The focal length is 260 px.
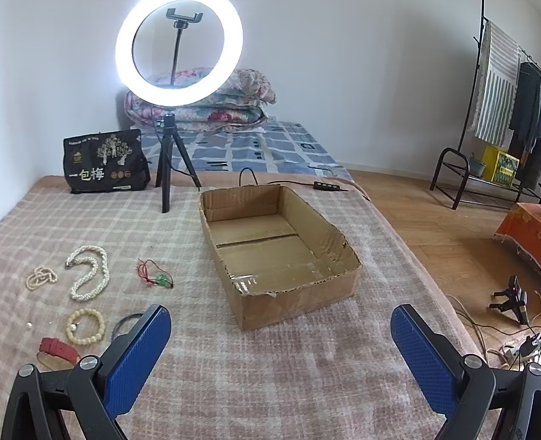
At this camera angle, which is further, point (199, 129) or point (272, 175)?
point (199, 129)

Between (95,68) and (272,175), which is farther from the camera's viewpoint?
(95,68)

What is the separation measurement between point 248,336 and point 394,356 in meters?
0.177

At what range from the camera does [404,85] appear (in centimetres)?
154.6

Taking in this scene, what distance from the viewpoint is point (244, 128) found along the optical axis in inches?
48.28

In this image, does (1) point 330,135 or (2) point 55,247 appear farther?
(1) point 330,135

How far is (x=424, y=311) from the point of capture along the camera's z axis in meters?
0.314

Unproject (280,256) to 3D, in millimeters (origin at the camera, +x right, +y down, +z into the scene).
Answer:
(16, 56, 403)

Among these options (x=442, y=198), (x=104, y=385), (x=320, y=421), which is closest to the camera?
(x=104, y=385)

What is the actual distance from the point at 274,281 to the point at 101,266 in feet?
0.890

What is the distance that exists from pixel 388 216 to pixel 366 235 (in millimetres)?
925

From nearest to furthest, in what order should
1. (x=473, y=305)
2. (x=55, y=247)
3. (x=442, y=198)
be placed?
(x=55, y=247) < (x=473, y=305) < (x=442, y=198)

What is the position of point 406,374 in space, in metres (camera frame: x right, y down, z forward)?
(0.154, 0.175, 0.232)

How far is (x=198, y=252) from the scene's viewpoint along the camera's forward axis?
0.399m

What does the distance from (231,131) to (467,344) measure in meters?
1.222

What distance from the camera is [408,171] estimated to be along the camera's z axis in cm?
190.3

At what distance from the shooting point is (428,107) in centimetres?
162.5

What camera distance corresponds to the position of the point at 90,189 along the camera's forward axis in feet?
1.770

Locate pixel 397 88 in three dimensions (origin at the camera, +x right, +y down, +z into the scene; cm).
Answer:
(89.9, -96.3, 156.0)

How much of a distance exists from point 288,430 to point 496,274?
130.3 centimetres

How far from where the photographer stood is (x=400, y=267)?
1.315 ft

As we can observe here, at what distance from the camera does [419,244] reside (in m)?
1.082

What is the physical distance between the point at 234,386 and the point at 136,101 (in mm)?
1252
